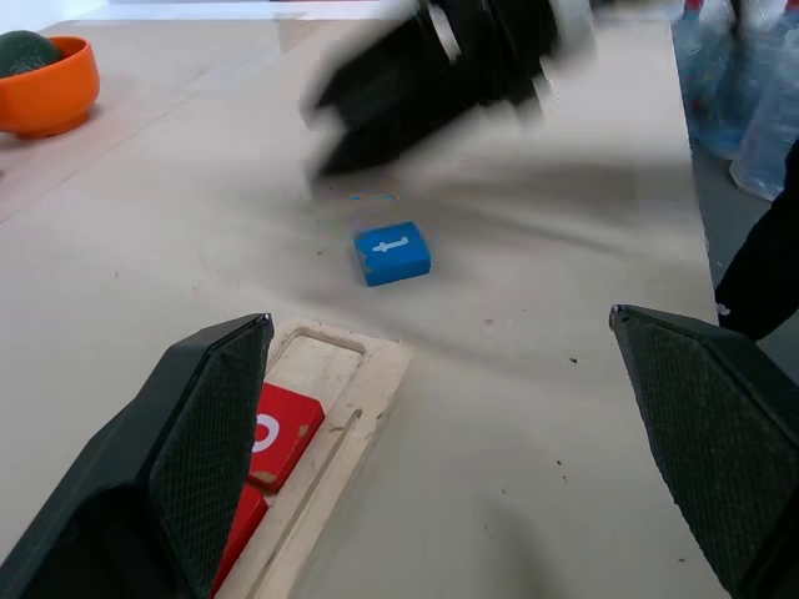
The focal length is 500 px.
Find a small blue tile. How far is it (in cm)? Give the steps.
Position in the image: (392, 252)
Edges: (360, 261), (425, 245)
Apparent size = √((425 − 360)² + (261 − 245)²) = 67 px
Physical size ≈ 3.0 cm
Depth = focal length × physical size ÷ apparent size = 500 × 3.0 ÷ 67 = 22.4 cm
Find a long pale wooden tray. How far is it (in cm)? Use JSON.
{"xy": [351, 371], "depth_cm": 18.7}
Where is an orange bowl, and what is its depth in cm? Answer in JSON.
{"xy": [45, 102], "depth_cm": 35.1}
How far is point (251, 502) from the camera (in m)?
0.144
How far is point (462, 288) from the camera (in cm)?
21.7
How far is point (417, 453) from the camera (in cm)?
16.2
